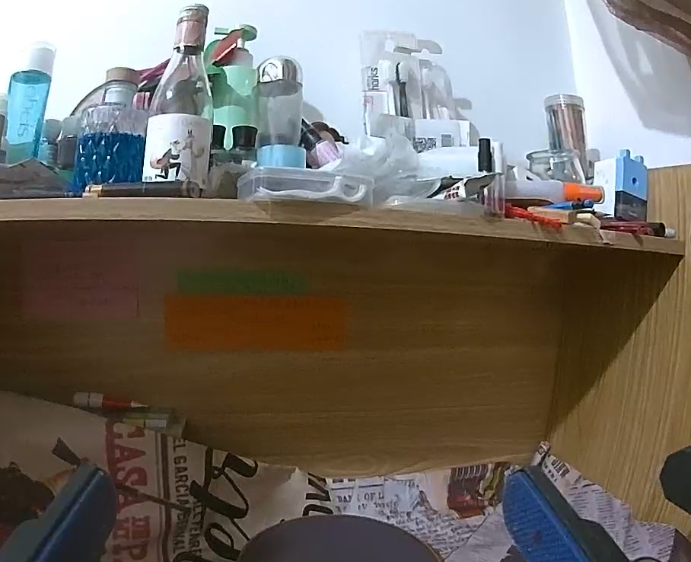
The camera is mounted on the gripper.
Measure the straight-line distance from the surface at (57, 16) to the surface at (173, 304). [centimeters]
41.3 cm
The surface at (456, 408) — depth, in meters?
0.586 m
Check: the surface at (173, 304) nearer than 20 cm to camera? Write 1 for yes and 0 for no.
0
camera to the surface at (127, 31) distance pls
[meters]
0.471 m
